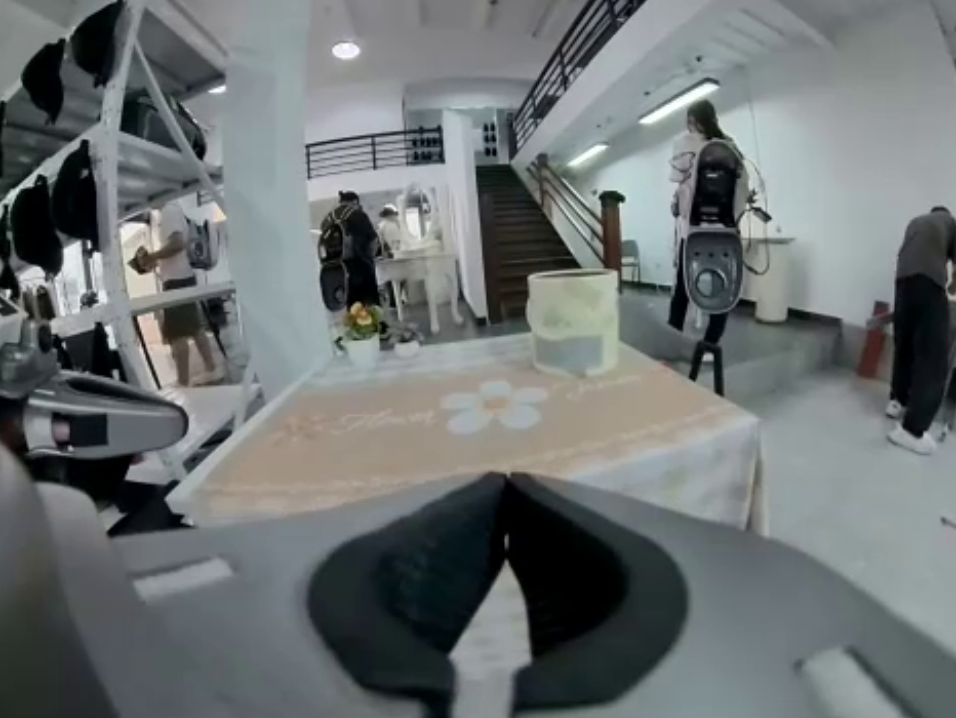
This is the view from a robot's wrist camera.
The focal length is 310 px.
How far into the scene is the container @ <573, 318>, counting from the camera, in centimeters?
52.9 cm.
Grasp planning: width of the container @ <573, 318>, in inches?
6.6 in.
